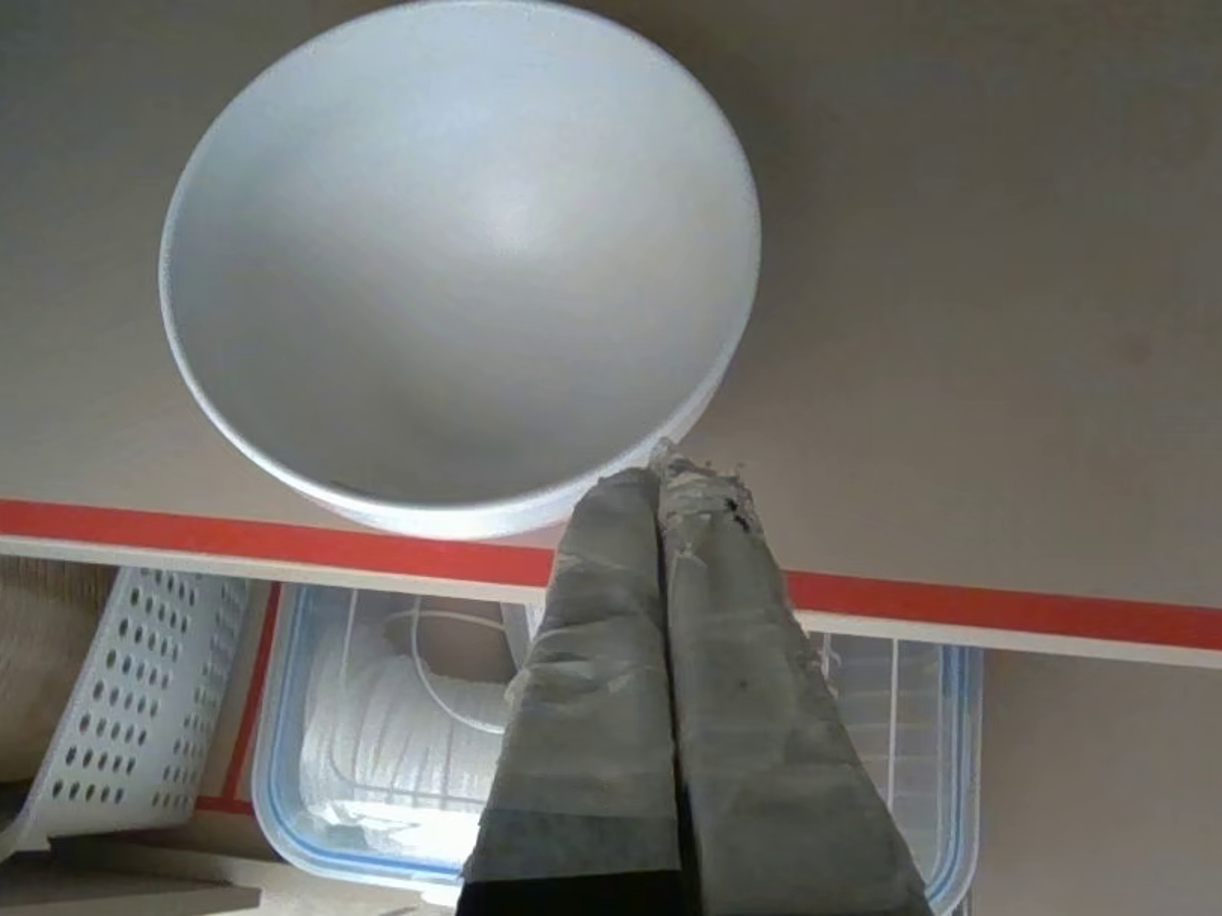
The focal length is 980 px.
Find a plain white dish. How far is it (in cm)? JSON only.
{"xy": [460, 268], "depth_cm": 24.3}
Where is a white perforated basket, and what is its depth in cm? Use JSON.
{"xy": [119, 778], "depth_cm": 51.8}
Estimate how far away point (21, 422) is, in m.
0.254
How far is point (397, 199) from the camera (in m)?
0.238
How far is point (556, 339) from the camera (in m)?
0.241
